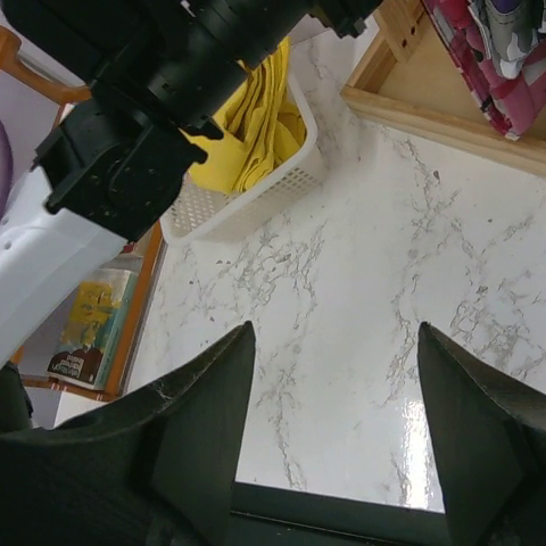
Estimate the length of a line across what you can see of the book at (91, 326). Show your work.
Physical span ≈ 19.5 cm
Edges: (74, 383), (110, 269)
Span in pixels = sqrt((110 - 74)^2 + (383 - 269)^2) = 120 px
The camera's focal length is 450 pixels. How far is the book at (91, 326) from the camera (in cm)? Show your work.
Distance = focal length * physical span / span in pixels = 450 * 19.5 / 120 = 73.1 cm
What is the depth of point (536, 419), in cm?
7.3
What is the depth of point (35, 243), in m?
0.258
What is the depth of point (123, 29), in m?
0.222
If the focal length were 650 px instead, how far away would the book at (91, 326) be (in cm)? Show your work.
Distance = focal length * physical span / span in pixels = 650 * 19.5 / 120 = 105.6 cm
